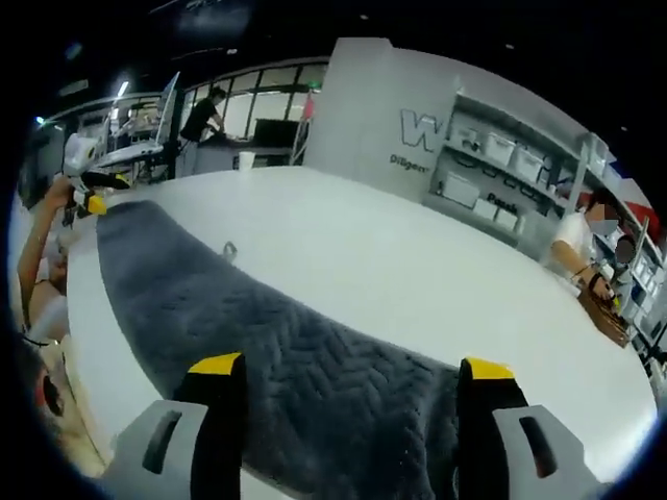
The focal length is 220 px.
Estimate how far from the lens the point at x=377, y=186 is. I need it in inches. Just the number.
105.8
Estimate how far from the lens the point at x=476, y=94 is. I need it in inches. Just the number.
68.0
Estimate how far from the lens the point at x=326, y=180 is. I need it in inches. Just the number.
37.8
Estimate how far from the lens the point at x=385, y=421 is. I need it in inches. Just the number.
5.4
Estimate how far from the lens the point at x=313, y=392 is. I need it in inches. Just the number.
6.0
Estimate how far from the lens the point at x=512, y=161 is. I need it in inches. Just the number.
57.3
